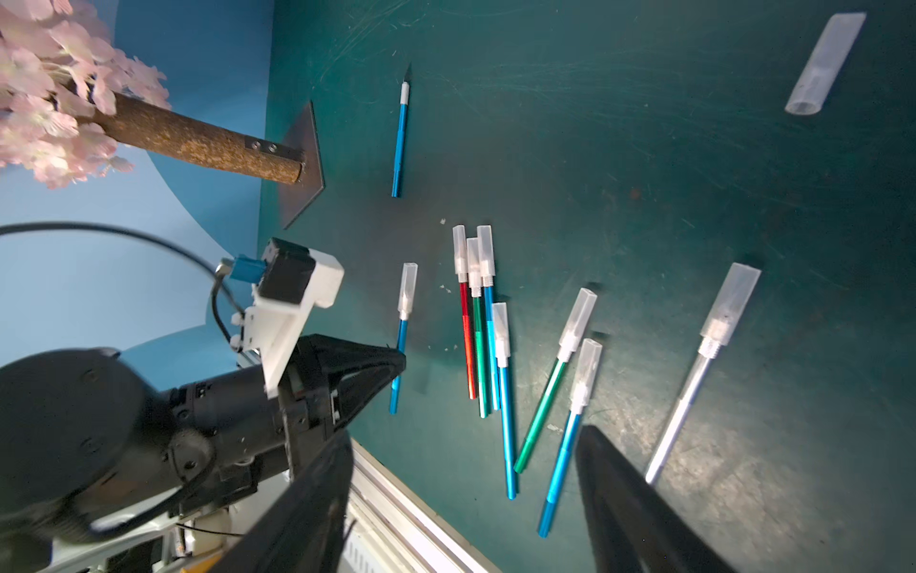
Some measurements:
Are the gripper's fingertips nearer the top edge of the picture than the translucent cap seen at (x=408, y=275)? No.
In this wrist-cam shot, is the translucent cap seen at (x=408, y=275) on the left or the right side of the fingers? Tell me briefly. Confirmed: left.
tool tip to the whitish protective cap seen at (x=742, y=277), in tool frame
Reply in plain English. 14.8 cm to the right, 0.9 cm up and 8.8 cm forward from the fingertips.
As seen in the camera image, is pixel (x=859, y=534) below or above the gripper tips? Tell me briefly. In the camera image, pixel (x=859, y=534) is below the gripper tips.
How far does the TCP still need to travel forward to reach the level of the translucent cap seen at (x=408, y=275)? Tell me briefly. The translucent cap seen at (x=408, y=275): 23.9 cm.
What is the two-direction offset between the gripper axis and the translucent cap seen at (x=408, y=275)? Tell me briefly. Shift 5.5 cm to the left and 6.9 cm down.
